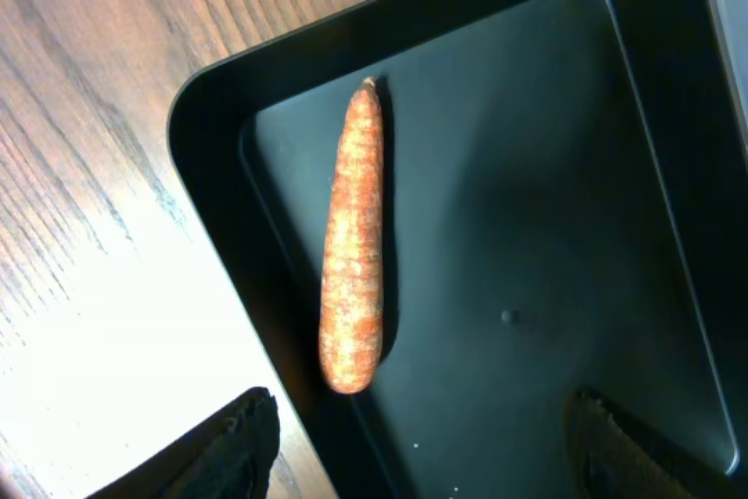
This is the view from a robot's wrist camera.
Laying a cloth over one half of the frame, left or right, which half leaves the part of the black tray seen at [531, 233] uncovered?
a: left
b: right
a
To set a sponge in the opposite half of the image from the part of the black tray seen at [531, 233], should the robot put it in the right or left half?
a: left
b: right
a
